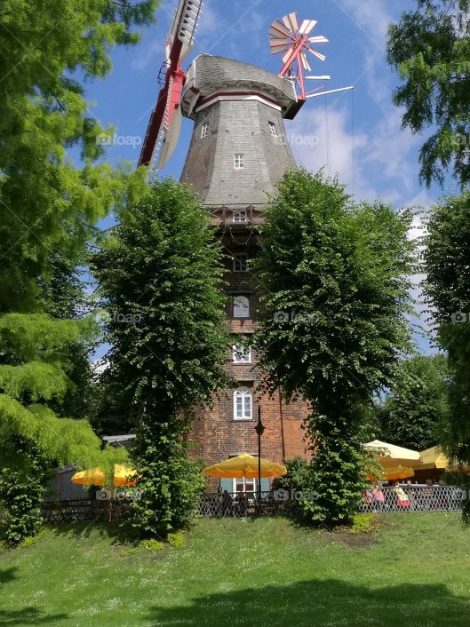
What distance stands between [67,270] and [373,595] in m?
11.1

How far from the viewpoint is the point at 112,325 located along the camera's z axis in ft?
83.1

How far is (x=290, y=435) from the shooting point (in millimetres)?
32083

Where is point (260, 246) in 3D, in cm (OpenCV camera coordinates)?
(91, -235, 2657)

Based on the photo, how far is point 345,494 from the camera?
78.8ft

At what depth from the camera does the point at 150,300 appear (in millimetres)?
24954

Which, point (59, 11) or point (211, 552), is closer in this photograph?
point (59, 11)

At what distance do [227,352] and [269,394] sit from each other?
11.0 ft

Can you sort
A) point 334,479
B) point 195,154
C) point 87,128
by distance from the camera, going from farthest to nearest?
point 195,154 → point 334,479 → point 87,128

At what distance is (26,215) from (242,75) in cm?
3177

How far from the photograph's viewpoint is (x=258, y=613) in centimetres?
1575

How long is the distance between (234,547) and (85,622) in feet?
26.4

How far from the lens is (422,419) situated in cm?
4614

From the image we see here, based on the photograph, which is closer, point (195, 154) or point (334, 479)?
point (334, 479)

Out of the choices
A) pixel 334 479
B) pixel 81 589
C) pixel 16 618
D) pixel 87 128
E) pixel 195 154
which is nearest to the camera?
pixel 87 128

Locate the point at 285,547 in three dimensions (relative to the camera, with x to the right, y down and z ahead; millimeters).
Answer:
(1492, 6750, 22657)

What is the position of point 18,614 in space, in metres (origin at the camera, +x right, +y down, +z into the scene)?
(-4.54, 6.31, 16.93)

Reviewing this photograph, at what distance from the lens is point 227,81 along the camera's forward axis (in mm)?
41094

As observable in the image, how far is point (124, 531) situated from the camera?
84.9 feet

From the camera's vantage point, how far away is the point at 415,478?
38.1 m

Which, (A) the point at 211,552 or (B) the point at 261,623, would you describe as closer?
(B) the point at 261,623

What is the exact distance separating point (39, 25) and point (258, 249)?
21.6m

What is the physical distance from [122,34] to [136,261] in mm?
10812
